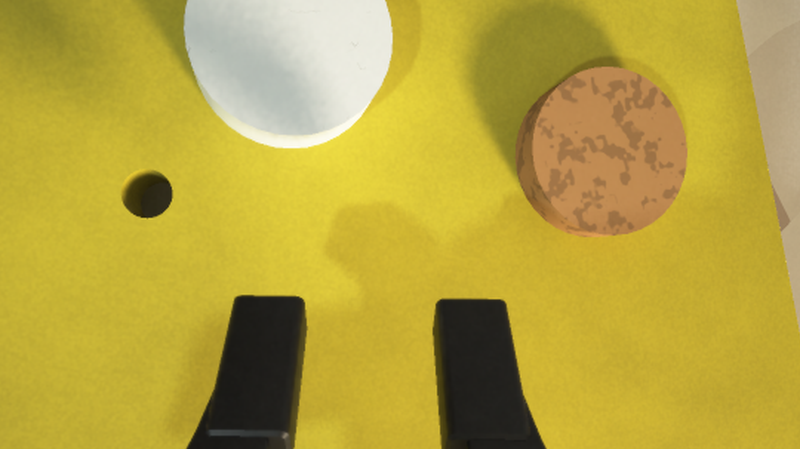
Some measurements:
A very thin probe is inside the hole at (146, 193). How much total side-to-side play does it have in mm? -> 9 millimetres
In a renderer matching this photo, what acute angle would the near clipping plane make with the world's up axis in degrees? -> 77°
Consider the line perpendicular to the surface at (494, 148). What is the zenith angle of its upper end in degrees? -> 0°
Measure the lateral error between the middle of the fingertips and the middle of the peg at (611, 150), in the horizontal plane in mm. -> 58 millimetres
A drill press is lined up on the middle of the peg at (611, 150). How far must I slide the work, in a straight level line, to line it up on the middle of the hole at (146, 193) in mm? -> 86 millimetres
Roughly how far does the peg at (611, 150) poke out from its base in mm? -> 8 millimetres
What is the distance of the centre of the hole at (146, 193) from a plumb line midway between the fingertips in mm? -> 41 millimetres
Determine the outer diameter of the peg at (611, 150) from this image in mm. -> 32 millimetres
